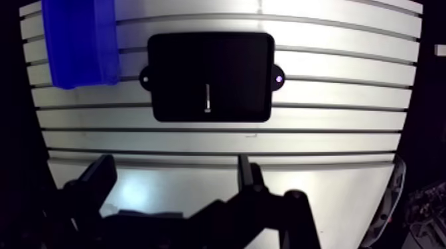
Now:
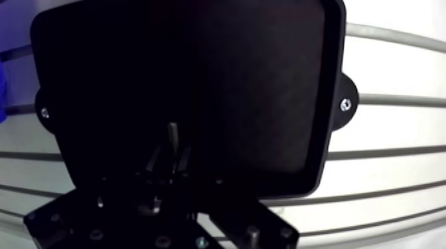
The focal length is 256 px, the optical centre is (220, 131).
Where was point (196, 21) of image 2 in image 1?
[219, 46]
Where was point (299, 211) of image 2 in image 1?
[263, 136]
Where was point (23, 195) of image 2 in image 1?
[107, 133]
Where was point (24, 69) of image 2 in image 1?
[134, 59]
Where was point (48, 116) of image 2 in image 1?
[147, 81]
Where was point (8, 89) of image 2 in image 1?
[120, 68]
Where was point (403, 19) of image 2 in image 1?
[306, 41]
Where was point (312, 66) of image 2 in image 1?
[262, 63]
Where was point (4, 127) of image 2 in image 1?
[110, 89]
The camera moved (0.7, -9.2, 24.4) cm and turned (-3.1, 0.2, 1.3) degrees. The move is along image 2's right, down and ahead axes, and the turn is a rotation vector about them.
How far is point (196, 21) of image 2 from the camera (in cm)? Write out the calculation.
In image 1: (219, 46)
Lens distortion: too large to triangulate
Depth by eye: about 13.7 cm
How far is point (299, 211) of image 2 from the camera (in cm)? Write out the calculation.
In image 1: (263, 136)
Lens distortion: too large to triangulate
Depth by eye: about 22.2 cm
